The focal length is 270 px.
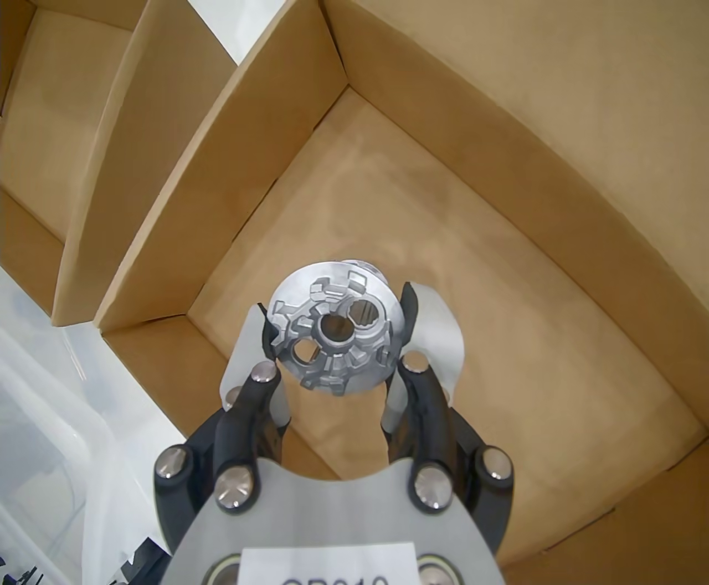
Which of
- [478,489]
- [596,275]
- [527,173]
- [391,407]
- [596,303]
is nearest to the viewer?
[478,489]

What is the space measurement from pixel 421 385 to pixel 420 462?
23 millimetres

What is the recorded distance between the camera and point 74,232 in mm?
130

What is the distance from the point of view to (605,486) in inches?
6.15

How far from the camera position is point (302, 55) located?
0.403 ft

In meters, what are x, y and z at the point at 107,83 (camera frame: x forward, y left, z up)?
(0.222, 0.222, 0.188)

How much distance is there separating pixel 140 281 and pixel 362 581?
17.5cm

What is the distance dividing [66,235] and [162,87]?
226 mm

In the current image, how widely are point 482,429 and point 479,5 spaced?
0.215m

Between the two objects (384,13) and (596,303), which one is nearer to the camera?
(384,13)

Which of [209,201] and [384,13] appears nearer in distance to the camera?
[384,13]

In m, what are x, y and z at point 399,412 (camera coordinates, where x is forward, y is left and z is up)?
(0.082, -0.016, -0.039)

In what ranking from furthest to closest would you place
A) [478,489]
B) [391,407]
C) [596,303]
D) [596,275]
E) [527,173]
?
[596,303] > [596,275] > [527,173] > [391,407] > [478,489]

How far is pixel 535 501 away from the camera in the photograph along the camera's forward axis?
0.167m

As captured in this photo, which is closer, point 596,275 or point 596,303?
point 596,275

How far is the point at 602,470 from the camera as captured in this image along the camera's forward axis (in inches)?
6.15

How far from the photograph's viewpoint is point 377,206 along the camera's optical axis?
0.575 feet

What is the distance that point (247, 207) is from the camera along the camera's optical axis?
183mm

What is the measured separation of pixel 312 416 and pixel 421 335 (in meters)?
0.139

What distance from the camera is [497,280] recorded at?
0.163 m

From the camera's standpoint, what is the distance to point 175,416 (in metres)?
0.152

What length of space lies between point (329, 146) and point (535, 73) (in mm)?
124

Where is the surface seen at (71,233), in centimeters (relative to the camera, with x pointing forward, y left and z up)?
(13.1, 14.5, 2.8)
